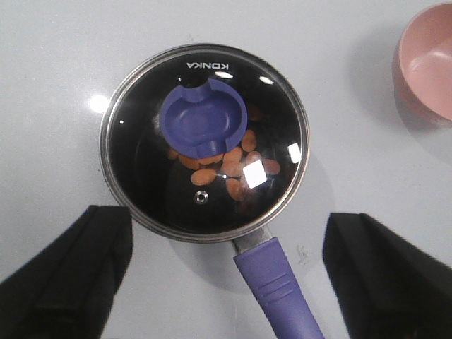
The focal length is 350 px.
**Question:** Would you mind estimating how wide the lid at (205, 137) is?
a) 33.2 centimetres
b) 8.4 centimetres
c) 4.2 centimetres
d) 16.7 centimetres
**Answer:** d)

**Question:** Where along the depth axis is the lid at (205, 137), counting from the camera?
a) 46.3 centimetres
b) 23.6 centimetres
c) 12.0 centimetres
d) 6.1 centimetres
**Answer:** b)

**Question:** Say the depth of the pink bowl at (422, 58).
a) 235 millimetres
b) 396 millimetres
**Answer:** b)

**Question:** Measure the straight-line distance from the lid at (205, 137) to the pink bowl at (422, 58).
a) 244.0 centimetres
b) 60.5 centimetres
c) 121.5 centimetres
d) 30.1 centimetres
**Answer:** d)

